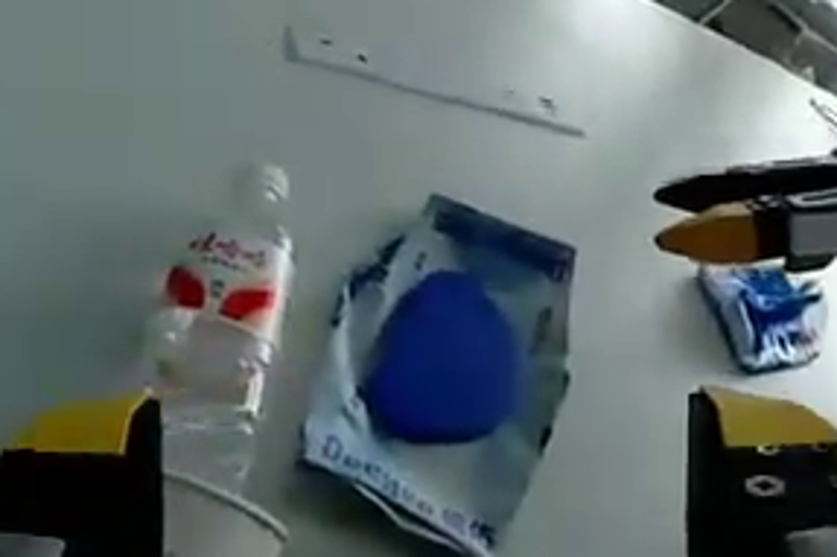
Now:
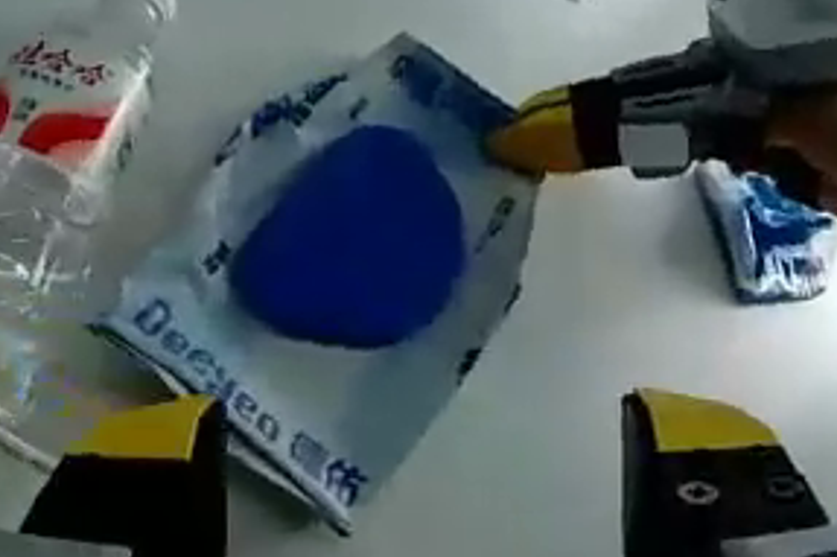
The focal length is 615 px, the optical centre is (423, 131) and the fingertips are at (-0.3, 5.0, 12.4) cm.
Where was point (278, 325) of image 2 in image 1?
[410, 435]
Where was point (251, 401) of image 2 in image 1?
[410, 490]
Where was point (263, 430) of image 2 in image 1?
[422, 508]
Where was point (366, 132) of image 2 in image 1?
[430, 279]
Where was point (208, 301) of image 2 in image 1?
[360, 428]
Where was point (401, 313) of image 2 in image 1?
[493, 409]
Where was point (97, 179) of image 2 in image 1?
[275, 335]
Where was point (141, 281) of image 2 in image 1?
[316, 422]
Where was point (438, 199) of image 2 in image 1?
[493, 321]
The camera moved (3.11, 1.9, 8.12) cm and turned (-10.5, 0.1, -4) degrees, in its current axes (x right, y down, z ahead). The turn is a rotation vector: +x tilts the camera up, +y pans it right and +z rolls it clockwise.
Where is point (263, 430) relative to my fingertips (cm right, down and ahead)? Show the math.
Match in image 1: (422, 508)
Lens distortion: too large to triangulate
Estimated depth ≈ 16.5 cm
Right of the camera ≈ -4.8 cm
Down from the camera ≈ 9.0 cm
Offset = (right, down, depth) − fingertips = (-4.8, 9.0, 16.5) − (-0.3, 5.0, 12.4) = (-4.5, 4.0, 4.1) cm
Between the fingers? no
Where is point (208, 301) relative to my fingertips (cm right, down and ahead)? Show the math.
Match in image 1: (360, 428)
Lens distortion: noticeable, but triangulation still works here
Corrected for the turn = (360, 428) rotated by (10.5, -0.1, 4) degrees = (348, 294)
Parallax in x = 348 − 208 = 140 px
Pixels from centre = 348 − 423 = -75 px
Depth = (focal length × move right − pixels from centre × move ahead) / parallax = (615 × 3.11 − (-75) × 8.12) / 140 = (1912.65 − (-609)) / 140 = 2521.65 / 140 = 18.0 cm
Right of the camera ≈ -6.8 cm
Down from the camera ≈ 5.4 cm
Offset = (right, down, depth) − fingertips = (-6.8, 5.4, 18.0) − (-0.3, 5.0, 12.4) = (-6.5, 0.4, 5.6) cm
Between the fingers? no
